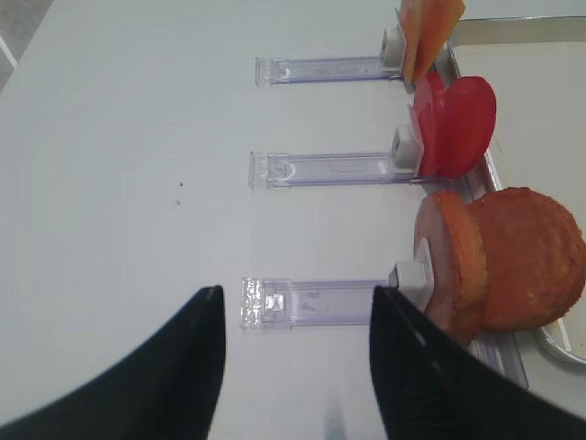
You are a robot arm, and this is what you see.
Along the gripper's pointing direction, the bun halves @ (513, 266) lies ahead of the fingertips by 13.6 centimeters.
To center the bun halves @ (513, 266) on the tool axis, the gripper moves 13.3 centimeters right and 6.7 centimeters down.
